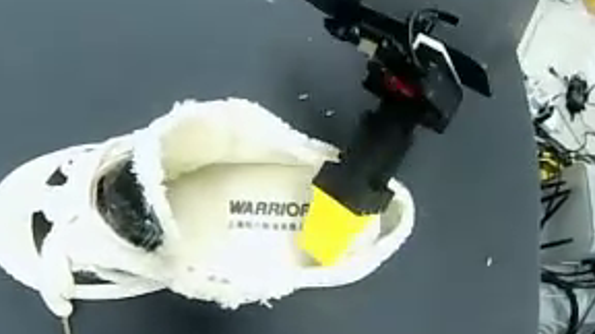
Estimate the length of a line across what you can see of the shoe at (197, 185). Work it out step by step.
Actual size ~ 8.5 cm
Edge pixels: (193, 101), (204, 299)
Apparent size = sqrt((204 - 193)**2 + (299 - 101)**2) = 198 px
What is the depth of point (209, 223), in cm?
26.5
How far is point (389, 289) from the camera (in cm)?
28.6
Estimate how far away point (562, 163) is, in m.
1.158
